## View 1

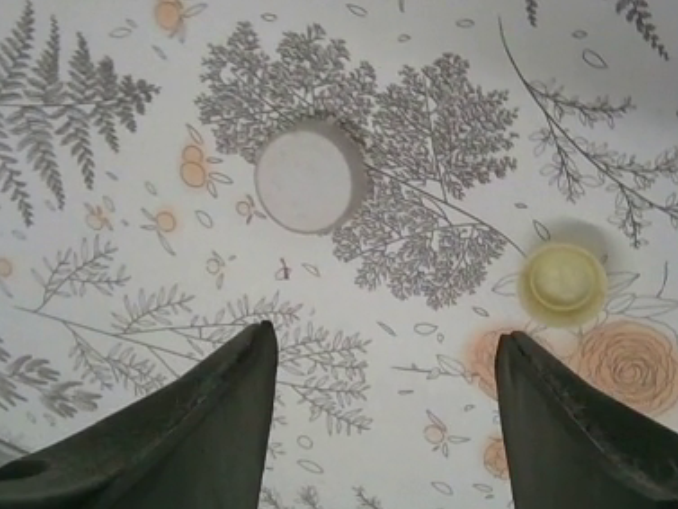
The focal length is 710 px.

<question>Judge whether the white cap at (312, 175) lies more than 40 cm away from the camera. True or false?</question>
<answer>false</answer>
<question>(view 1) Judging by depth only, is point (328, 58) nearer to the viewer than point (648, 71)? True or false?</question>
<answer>false</answer>
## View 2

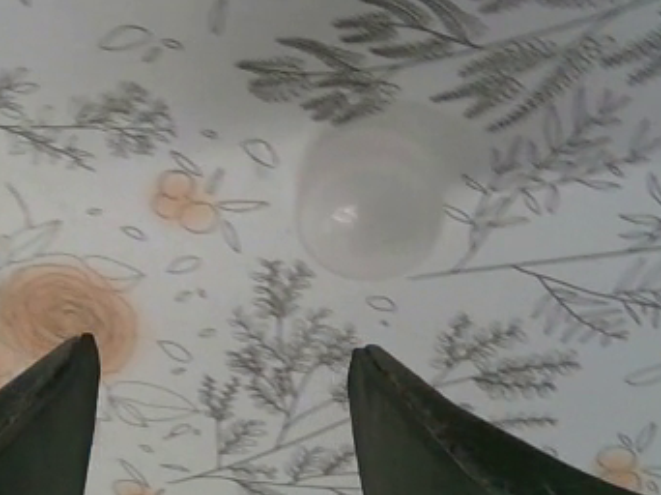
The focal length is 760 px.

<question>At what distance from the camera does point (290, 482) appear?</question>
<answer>22.5 cm, roughly.</answer>
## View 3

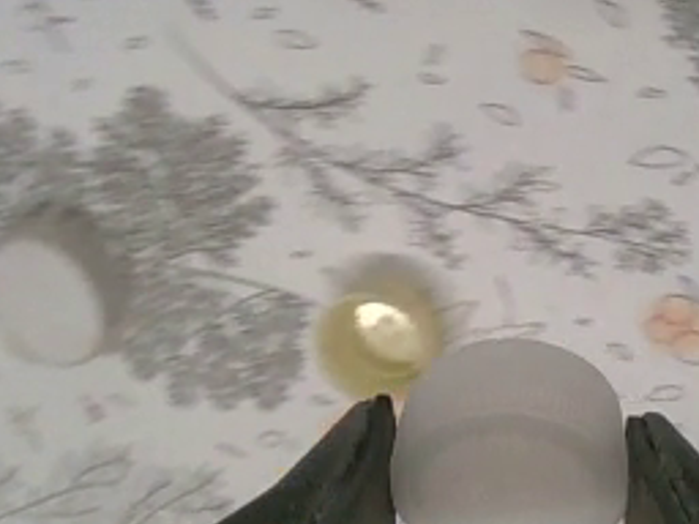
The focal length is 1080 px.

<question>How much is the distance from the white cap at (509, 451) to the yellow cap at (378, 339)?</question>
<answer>My estimate is 14.0 cm.</answer>
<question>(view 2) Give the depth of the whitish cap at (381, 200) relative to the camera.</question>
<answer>About 17.8 cm.</answer>
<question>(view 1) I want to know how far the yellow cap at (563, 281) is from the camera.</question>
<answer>Estimated at 23.8 cm.</answer>
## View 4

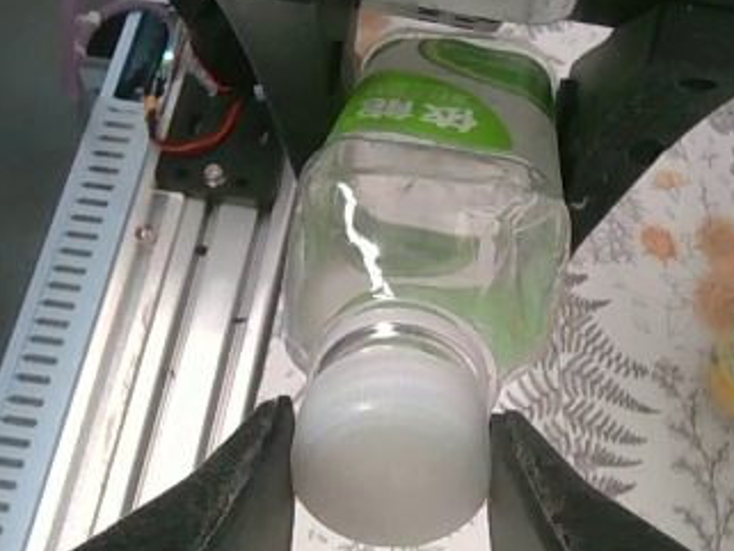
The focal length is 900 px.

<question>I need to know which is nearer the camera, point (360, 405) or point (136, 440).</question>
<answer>I'd say point (360, 405).</answer>
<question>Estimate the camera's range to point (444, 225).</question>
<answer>It's roughly 16.9 cm from the lens.</answer>
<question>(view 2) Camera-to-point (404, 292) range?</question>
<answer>It's 19.1 cm away.</answer>
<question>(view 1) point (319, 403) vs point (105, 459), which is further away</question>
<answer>My answer is point (319, 403).</answer>
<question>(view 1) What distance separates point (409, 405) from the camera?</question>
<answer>27.6 cm from the camera.</answer>
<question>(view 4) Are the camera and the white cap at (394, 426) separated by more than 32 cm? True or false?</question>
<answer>false</answer>
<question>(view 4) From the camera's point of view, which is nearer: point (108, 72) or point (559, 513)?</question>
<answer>point (559, 513)</answer>
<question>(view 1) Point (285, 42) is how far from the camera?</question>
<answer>Its depth is about 25.6 cm.</answer>
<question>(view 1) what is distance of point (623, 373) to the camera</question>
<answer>Around 24.5 cm.</answer>
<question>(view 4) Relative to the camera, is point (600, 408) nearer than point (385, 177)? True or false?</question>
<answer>false</answer>
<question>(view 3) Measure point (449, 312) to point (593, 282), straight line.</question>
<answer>3.8 cm</answer>
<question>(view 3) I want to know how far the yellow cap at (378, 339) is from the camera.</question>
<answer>I'd say 27.0 cm.</answer>
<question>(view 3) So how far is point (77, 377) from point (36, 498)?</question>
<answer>It's about 5.4 cm.</answer>
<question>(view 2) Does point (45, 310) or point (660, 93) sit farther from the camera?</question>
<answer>point (45, 310)</answer>
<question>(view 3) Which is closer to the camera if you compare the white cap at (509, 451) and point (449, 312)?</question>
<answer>The closer one is the white cap at (509, 451).</answer>
